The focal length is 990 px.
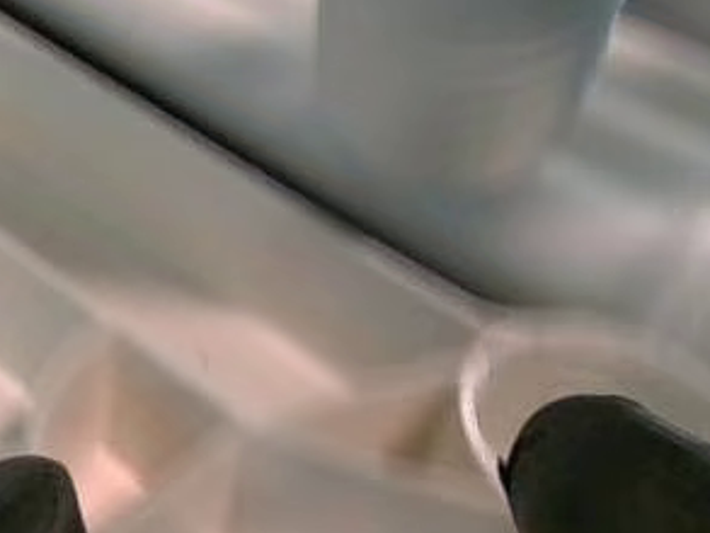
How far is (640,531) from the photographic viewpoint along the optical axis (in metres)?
0.083

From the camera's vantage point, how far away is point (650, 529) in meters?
0.082

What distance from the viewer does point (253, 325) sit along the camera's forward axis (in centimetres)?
20.2

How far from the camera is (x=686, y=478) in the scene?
3.21 inches

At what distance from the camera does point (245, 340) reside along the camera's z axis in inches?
7.78

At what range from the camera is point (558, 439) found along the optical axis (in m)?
0.100
